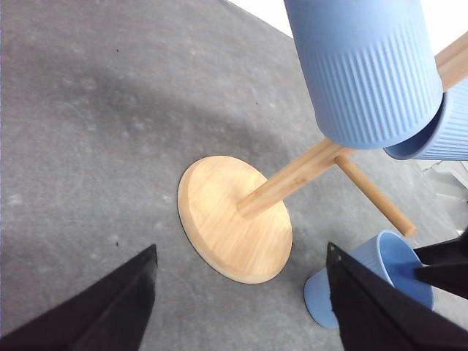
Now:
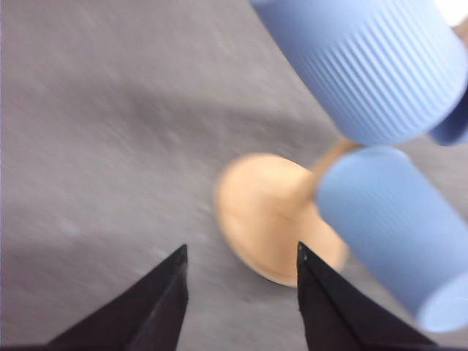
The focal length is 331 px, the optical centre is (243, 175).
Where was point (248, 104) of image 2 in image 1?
[211, 106]
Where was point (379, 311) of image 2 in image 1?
on the gripper
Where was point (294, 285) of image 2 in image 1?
[247, 283]
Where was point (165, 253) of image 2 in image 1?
[123, 239]
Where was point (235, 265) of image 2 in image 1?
[192, 259]
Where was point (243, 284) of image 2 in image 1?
[199, 278]
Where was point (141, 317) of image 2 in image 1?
on the gripper
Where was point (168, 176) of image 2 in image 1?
[130, 161]
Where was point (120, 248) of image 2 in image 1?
[74, 228]
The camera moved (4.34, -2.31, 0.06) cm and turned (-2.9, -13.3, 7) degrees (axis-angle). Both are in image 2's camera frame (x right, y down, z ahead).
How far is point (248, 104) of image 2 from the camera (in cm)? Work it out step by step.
Match in image 1: (211, 106)
Lens distortion: small
With the camera's turn undone = (211, 106) rotated by (2.9, 13.3, -7) degrees = (279, 88)
Shift in x = 279 − 248 = 31 px
Pixels from centre = 279 − 243 = 36 px
Depth = (focal length × move right − pixels from centre × move ahead) ÷ shift = (331 × 4.34 − 36 × 0.06) ÷ 31 = (1436.54 − 2.16) ÷ 31 = 1434.38 ÷ 31 = 46.3 cm
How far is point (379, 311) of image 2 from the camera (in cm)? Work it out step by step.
Match in image 1: it moves with the camera, so can't triangulate
Estimated depth ≈ 8.2 cm
